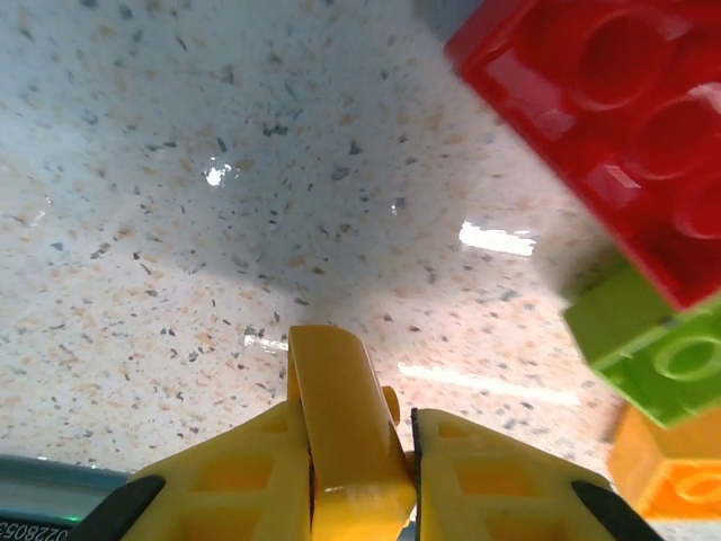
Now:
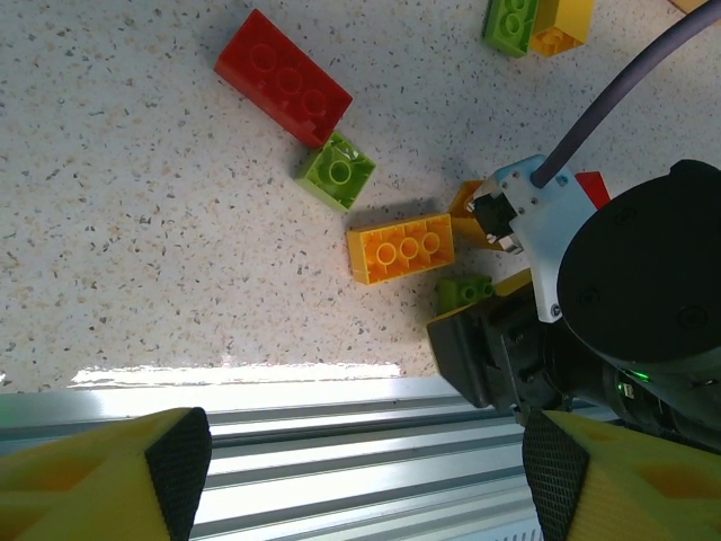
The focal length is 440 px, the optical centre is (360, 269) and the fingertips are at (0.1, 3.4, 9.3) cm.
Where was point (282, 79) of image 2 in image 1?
[651, 132]
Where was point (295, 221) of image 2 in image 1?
[533, 363]
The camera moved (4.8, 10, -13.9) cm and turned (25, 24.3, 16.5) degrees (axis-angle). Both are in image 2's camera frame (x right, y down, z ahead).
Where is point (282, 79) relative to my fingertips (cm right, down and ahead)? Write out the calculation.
In image 1: (651, 132)
Lens distortion: small
Corrected for the turn = (651, 132) rotated by (-25, -24.3, -16.5) degrees = (408, 296)
Parallax in y = 296 - 79 = 217 px
Pixels from centre = 296 - 269 = 27 px
Depth = (focal length * move down - pixels from centre * move ahead) / parallax = (440 * 10 - 27 * (-13.9)) / 217 = (4400 - (-375.3)) / 217 = 4775.3 / 217 = 22.0 cm
Right of the camera = (x - centre x) * depth / focal length = (282 - 360) * 22.0 / 440 = -3.9 cm
Down from the camera = (y - centre y) * depth / focal length = (79 - 269) * 22.0 / 440 = -9.5 cm
Offset = (right, down, depth) - fingertips = (-3.9, -9.5, 22.0) - (0.1, 3.4, 9.3) = (-4.0, -12.9, 12.7) cm
Between the fingers? no
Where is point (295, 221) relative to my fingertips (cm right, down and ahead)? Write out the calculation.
In image 1: (533, 363)
Lens distortion: small
Corrected for the turn = (533, 363) rotated by (-25, -24.3, -16.5) degrees = (401, 544)
Parallax in y = 544 - 221 = 323 px
Pixels from centre = 544 - 269 = 275 px
Depth = (focal length * move down - pixels from centre * move ahead) / parallax = (440 * 10 - 275 * (-13.9)) / 323 = (4400 - (-3822.5)) / 323 = 8222.5 / 323 = 25.5 cm
Right of the camera = (x - centre x) * depth / focal length = (295 - 360) * 25.5 / 440 = -3.8 cm
Down from the camera = (y - centre y) * depth / focal length = (221 - 269) * 25.5 / 440 = -2.8 cm
Offset = (right, down, depth) - fingertips = (-3.8, -2.8, 25.5) - (0.1, 3.4, 9.3) = (-3.9, -6.2, 16.2) cm
Between the fingers? no
